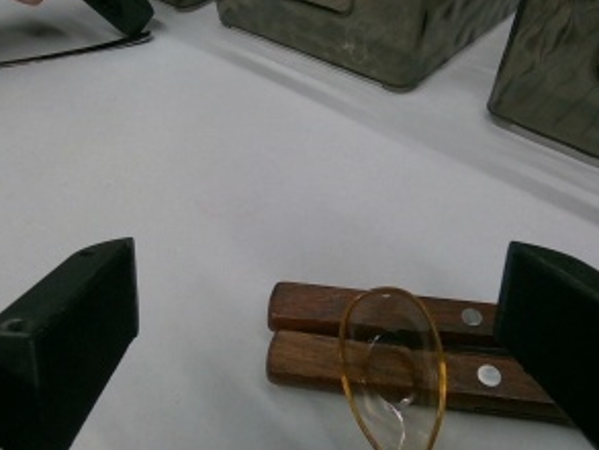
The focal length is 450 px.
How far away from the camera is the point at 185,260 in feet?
0.554

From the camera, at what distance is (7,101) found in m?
0.257

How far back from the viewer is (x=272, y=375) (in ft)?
0.426

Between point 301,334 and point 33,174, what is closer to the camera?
point 301,334

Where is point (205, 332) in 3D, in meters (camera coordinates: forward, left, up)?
(0.148, 0.032, -0.036)

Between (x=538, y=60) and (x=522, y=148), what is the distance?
0.036 m

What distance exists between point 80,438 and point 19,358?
0.291 ft

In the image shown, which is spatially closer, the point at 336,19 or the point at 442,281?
the point at 442,281

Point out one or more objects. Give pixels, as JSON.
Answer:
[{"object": "clear amber spoon", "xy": [391, 375]}]

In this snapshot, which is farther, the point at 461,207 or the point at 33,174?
the point at 33,174

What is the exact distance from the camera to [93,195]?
19.7cm

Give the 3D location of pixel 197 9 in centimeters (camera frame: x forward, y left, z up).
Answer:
(31.5, 7.4, 15.5)

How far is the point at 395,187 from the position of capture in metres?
0.185

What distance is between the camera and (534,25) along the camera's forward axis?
17.2 centimetres

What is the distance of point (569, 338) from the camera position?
0.255 ft

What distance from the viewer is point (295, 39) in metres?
0.254

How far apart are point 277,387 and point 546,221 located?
115 mm
